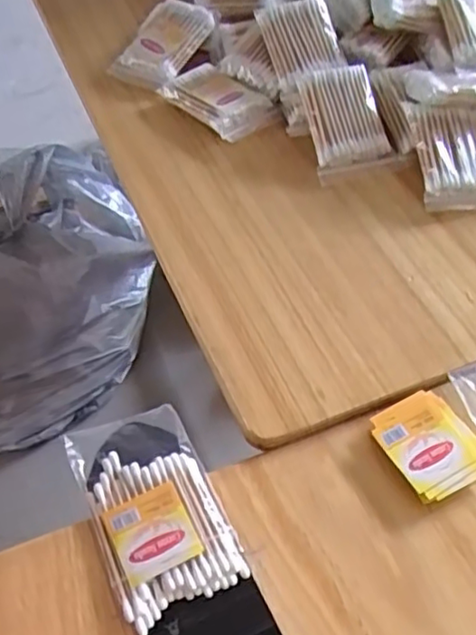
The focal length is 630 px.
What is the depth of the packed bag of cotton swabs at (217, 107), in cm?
51.4
